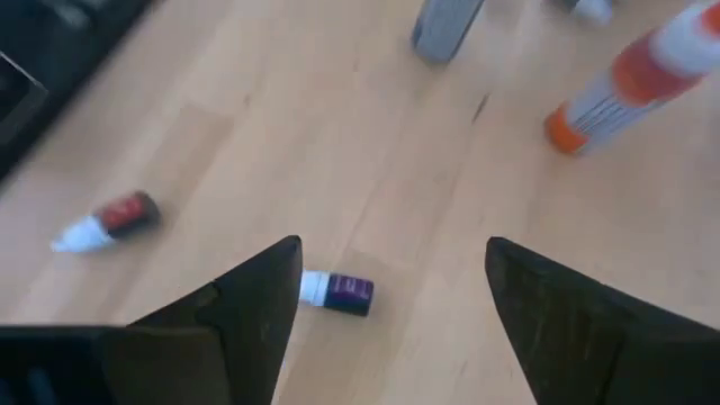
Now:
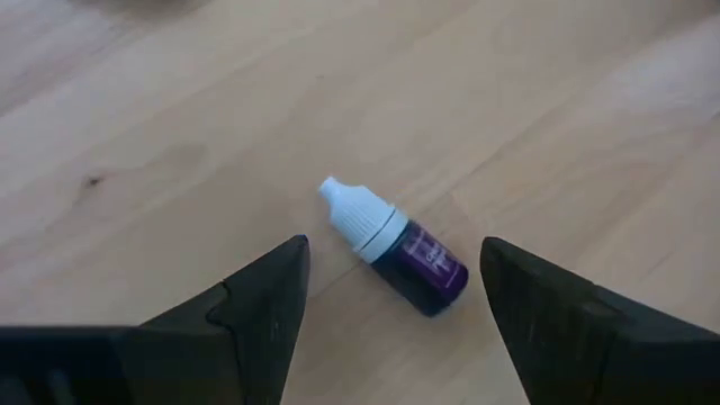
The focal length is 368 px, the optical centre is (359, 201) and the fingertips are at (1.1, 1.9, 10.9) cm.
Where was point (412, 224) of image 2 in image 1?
[332, 275]
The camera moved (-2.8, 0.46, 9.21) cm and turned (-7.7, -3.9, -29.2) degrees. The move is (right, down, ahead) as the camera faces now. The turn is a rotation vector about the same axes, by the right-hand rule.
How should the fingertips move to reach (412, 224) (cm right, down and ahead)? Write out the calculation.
Match in image 1: (332, 275)
Lens distortion: small
Without the rotation = (332, 275) rotated by (7.7, 3.9, 29.2) degrees = (337, 211)
Parallax in x = 337 - 412 = -75 px
Pixels from centre = 337 - 359 = -22 px
Depth = (focal length * move right - pixels from centre * move ahead) / parallax = (368 * (-2.8) - (-22) * 9.21) / (-75) = (-1030.4 - (-202.62)) / (-75) = -827.78 / (-75) = 11.0 cm
Right of the camera = (x - centre x) * depth / focal length = (412 - 359) * 11.0 / 368 = 1.6 cm
Down from the camera = (y - centre y) * depth / focal length = (224 - 201) * 11.0 / 368 = 0.7 cm
Offset = (right, down, depth) - fingertips = (1.6, 0.7, 11.0) - (1.1, 1.9, 10.9) = (0.5, -1.2, 0.1) cm
Between the fingers? maybe
